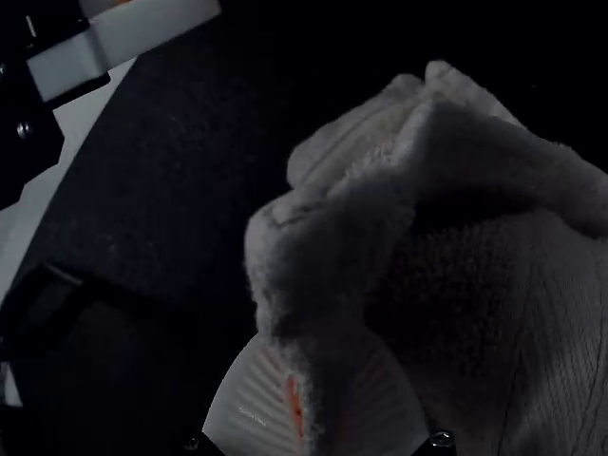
### How far away does the spot at column 180, row 143 sit from the point where this was shot? Round it. Reply in plain English.
Its depth is about 13 inches.

### Tell me the distance from the camera to the spot at column 145, row 173. Round it. Reply in plain English.
Around 14 inches.

### Give the depth of the spot at column 150, row 180 relative to the camera. Round it. Reply in plain English.
I'd say 14 inches.

### Tell me the distance from the viewpoint to the spot at column 223, row 88. Round it. Reply in plain English.
Depth: 13 inches.

### Depth reading at the spot at column 194, row 272? Round it. Reply in plain English.
It's roughly 12 inches from the lens.

